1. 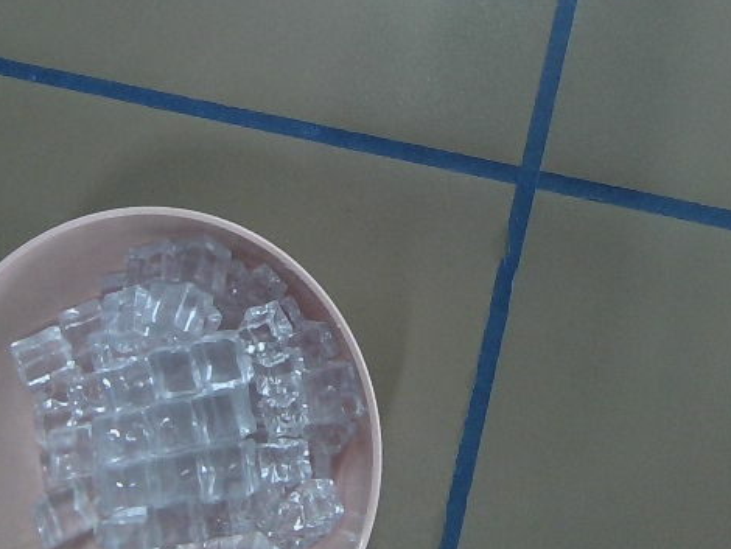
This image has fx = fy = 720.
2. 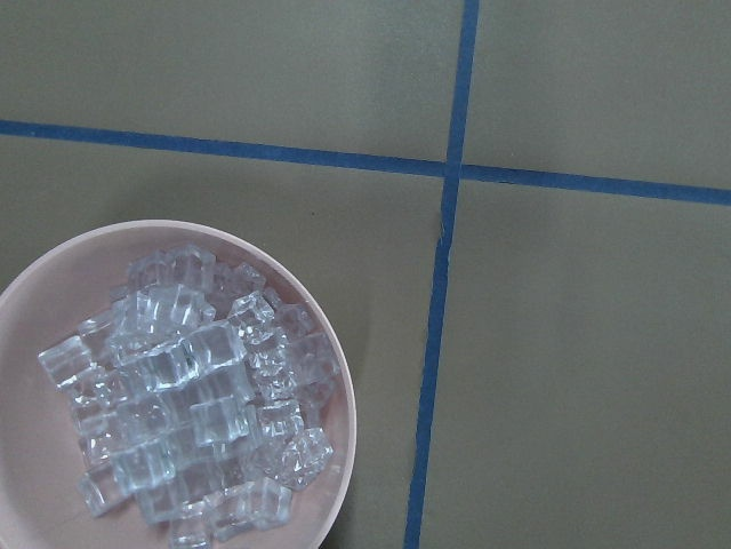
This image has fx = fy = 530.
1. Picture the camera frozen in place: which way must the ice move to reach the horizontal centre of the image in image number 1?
right
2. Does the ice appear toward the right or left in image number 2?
left
